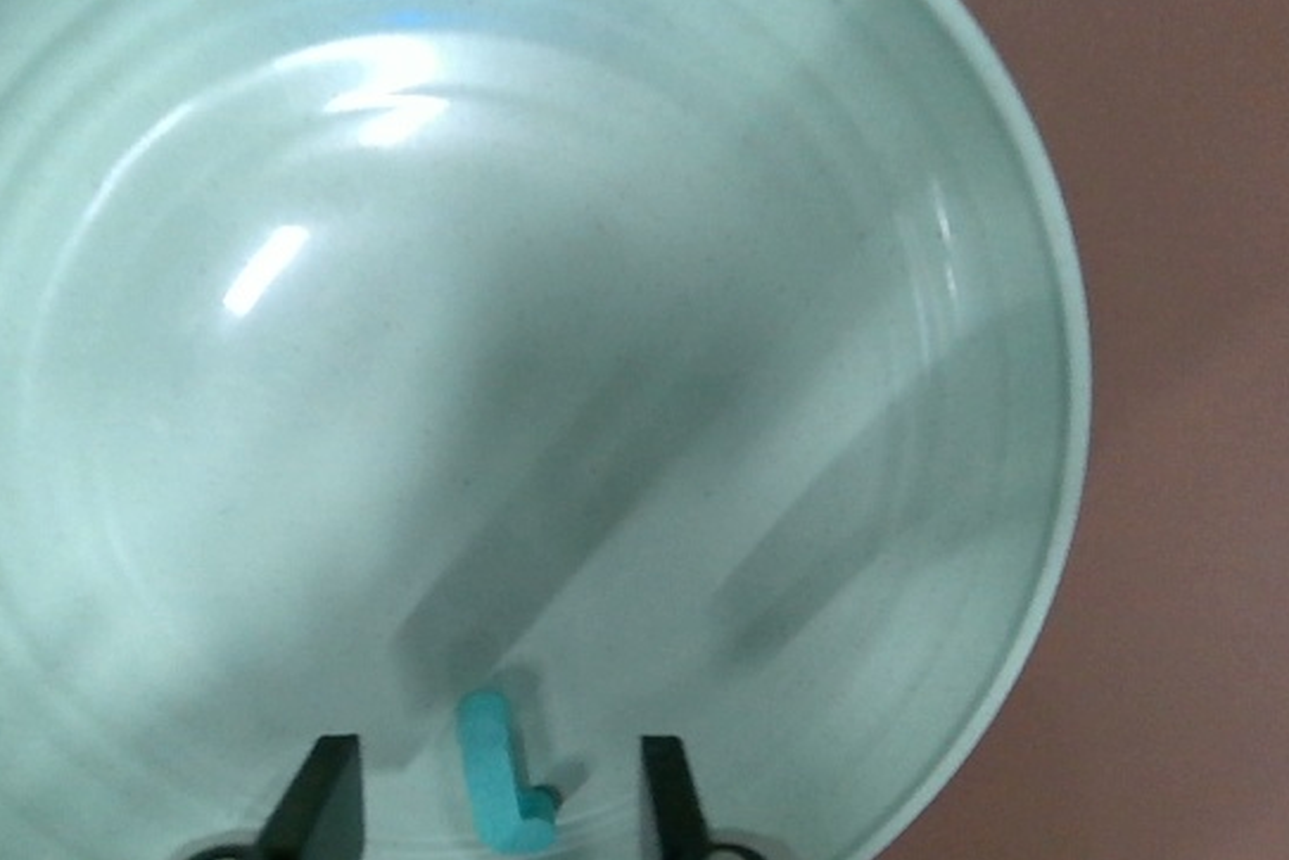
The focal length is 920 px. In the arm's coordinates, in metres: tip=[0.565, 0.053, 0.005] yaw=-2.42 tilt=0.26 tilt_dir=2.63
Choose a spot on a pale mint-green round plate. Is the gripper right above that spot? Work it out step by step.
Pale mint-green round plate: pixel (366, 288)
Spot straight below the gripper: (497, 780)
Gap right in the picture ≈ -0.016 m
Gap up in the picture ≈ 0.088 m
Picture right, in the arm's axes = (cos(yaw), sin(yaw)) = (cos(-2.42), sin(-2.42)) = (-0.751, -0.661)
Picture up, in the arm's axes = (-sin(yaw), cos(yaw)) = (0.661, -0.751)
Move = gap right · picture right + gap up · picture up = -0.016 · (-0.751, -0.661) + 0.088 · (0.661, -0.751) = (0.070, -0.056) m
Target = tip + move = (0.565, 0.053) + (0.070, -0.056) = (0.635, -0.003) m
Distance to move = √(0.070² + (-0.056)²) = 0.090 m
Lined up (within 0.02 m)? 0.090 ≥ 0.02, so no
